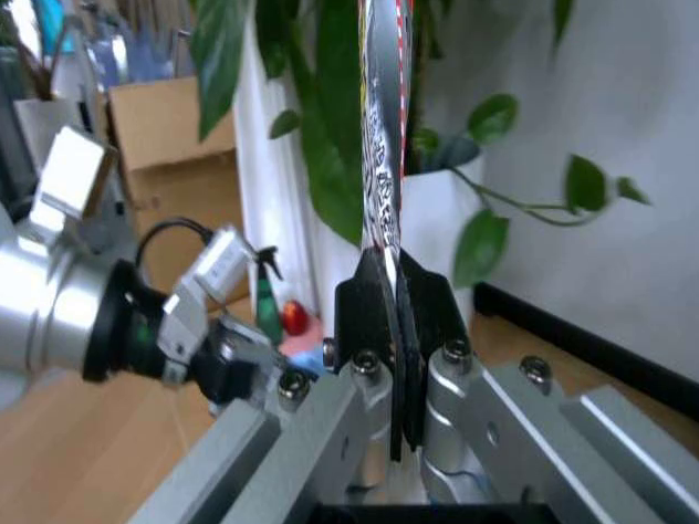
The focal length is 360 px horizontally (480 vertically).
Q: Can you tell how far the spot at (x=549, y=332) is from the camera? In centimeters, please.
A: 92.1 cm from the camera.
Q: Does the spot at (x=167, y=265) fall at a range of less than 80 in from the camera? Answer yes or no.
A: Yes.
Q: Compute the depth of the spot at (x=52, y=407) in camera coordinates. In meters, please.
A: I'd estimate 0.844 m.
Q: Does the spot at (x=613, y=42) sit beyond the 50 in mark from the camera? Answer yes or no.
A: No.
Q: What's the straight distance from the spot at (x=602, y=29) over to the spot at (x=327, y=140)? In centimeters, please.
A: Around 60.6 cm.
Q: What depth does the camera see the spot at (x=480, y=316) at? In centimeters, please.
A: It's about 104.9 cm away.
